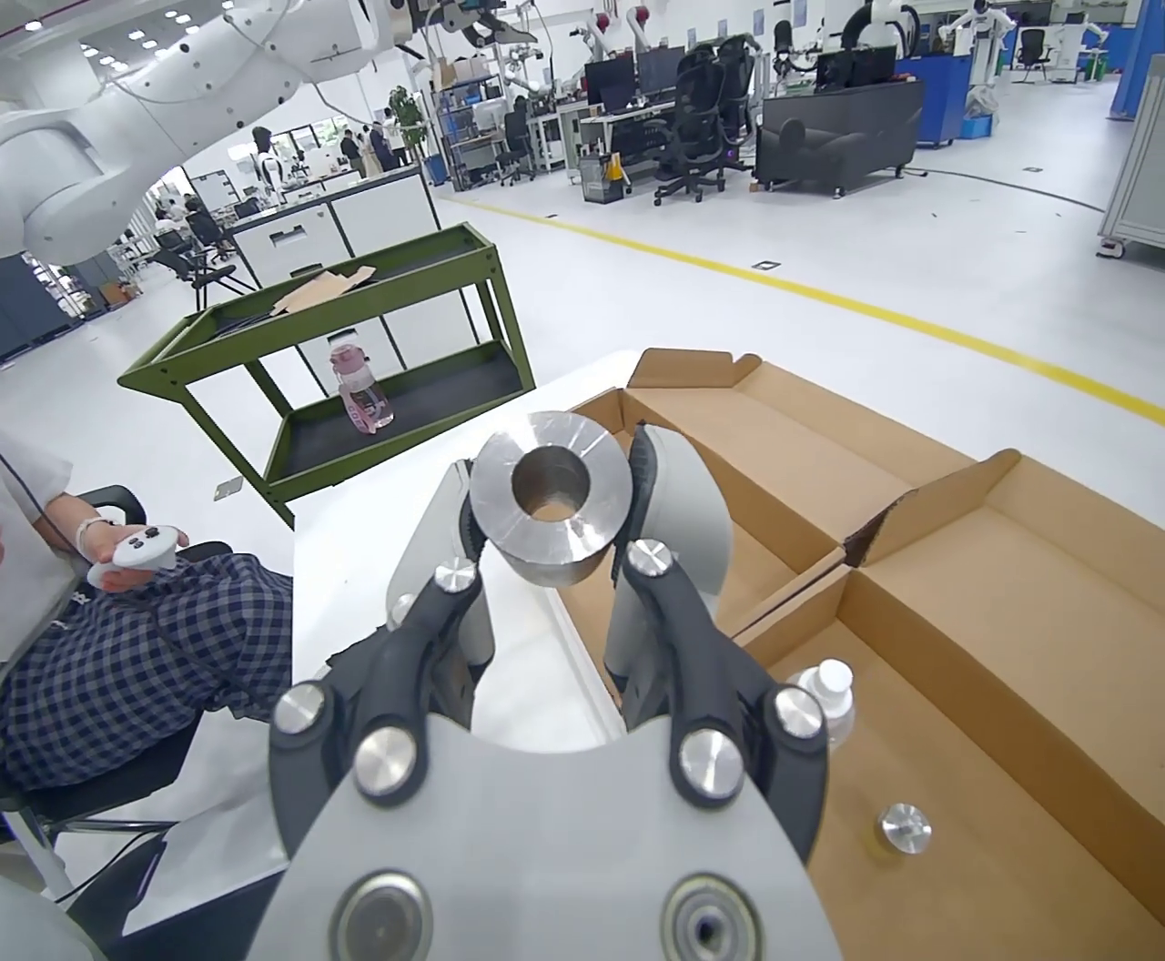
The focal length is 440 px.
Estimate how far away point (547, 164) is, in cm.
556.0
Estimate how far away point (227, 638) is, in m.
0.506
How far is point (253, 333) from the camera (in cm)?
77.2
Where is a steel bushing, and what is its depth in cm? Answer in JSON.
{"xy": [584, 546], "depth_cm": 10.0}
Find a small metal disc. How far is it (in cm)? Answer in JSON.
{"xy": [905, 830], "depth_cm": 21.5}
